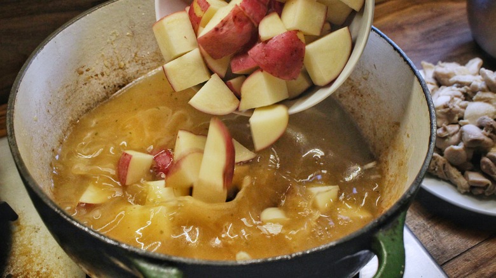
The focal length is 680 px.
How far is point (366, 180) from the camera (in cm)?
49.8
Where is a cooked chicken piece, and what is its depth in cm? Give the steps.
Position in the image: (447, 172)
Endpoints: (431, 160), (469, 190)
Size in pixels = √((469 − 431)² + (190 − 160)²) = 48 px
Real size ≈ 3.9 cm
Distance from the camera = focal length × real size / size in pixels = 680 × 3.9 / 48 = 55.2 cm
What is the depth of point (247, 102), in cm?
47.7
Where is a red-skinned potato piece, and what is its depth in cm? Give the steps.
Position in the image: (280, 55)
Endpoints: (250, 56), (304, 54)
Size in pixels = √((304 − 250)² + (56 − 54)²) = 54 px
Real size ≈ 3.6 cm
Distance from the camera = focal length × real size / size in pixels = 680 × 3.6 / 54 = 45.3 cm
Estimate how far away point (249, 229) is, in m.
0.446
